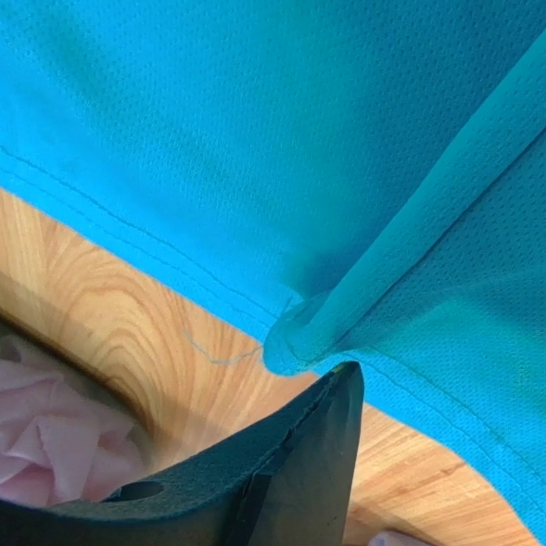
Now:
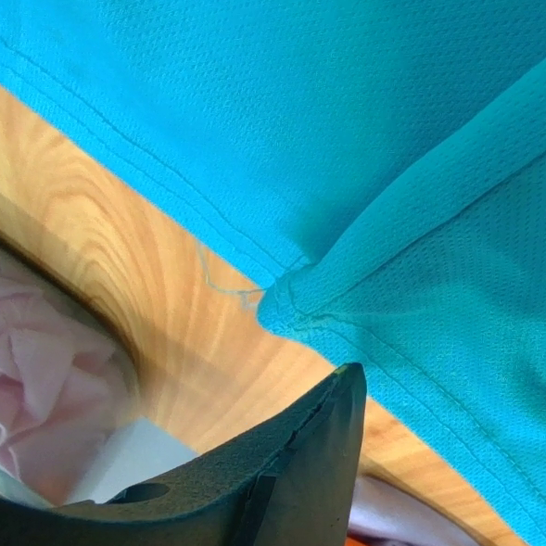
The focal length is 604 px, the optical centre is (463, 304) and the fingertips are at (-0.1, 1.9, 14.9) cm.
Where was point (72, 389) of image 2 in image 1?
[99, 470]
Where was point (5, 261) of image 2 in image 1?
[24, 349]
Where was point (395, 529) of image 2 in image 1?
out of view
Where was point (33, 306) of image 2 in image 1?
[57, 391]
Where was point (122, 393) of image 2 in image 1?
[140, 466]
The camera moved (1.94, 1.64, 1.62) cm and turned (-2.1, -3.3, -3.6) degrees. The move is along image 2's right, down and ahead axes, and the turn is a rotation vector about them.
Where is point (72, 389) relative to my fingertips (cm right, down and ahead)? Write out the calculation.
Match in image 1: (99, 470)
Lens distortion: small
Without the rotation = (99, 470) rotated by (2.1, 3.3, 3.6) degrees = (139, 420)
Parallax in x = 139 - 72 = 67 px
Pixels from centre = 139 - 463 = -324 px
Depth = (focal length * move right - pixels from centre * move ahead) / parallax = (604 * 1.94 - (-324) * 1.62) / 67 = (1171.76 - (-524.88)) / 67 = 1696.64 / 67 = 25.3 cm
Right of the camera: about -16.5 cm
Down from the camera: about 3.6 cm
From the fingertips = (right, down, depth) - fingertips = (-16.5, 3.6, 25.3) - (-0.1, 1.9, 14.9) = (-16.4, 1.7, 10.4) cm
Would the fingertips close on that exact spot? no
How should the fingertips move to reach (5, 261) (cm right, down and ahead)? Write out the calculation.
Match in image 1: (24, 349)
Lens distortion: small
Without the rotation = (24, 349) rotated by (2.1, 3.3, 3.6) degrees = (74, 300)
Parallax in x = 74 - 5 = 69 px
Pixels from centre = 74 - 463 = -389 px
Depth = (focal length * move right - pixels from centre * move ahead) / parallax = (604 * 1.94 - (-389) * 1.62) / 69 = (1171.76 - (-630.18)) / 69 = 1801.94 / 69 = 26.1 cm
Right of the camera: about -20.1 cm
Down from the camera: about -1.9 cm
From the fingertips = (right, down, depth) - fingertips = (-20.1, -1.9, 26.1) - (-0.1, 1.9, 14.9) = (-20.0, -3.8, 11.2) cm
Would the fingertips close on that exact spot? no
